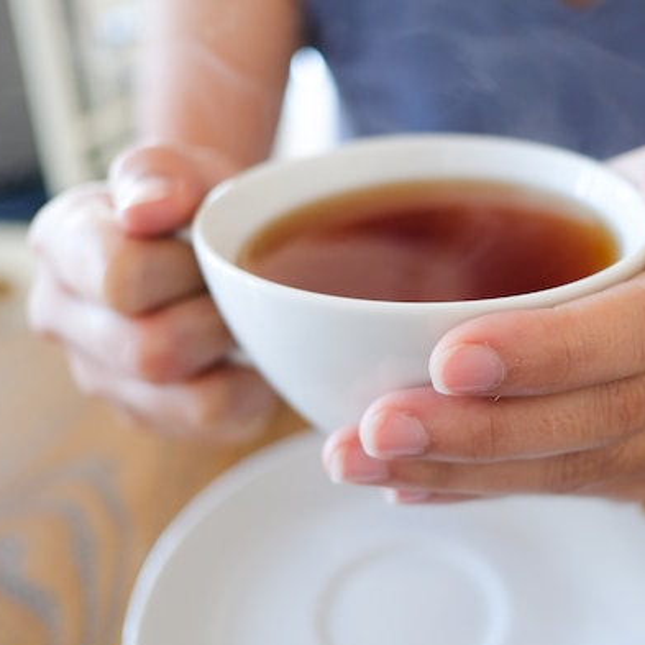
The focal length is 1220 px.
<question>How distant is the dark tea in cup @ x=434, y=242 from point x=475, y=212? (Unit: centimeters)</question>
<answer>1.6 centimetres</answer>
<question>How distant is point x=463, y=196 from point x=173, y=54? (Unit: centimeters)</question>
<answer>13.4 centimetres</answer>
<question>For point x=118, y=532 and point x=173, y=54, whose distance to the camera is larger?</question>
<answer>Point x=173, y=54</answer>
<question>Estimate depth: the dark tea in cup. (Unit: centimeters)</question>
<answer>30.2 centimetres</answer>
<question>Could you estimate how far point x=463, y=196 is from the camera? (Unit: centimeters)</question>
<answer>31.3 centimetres</answer>
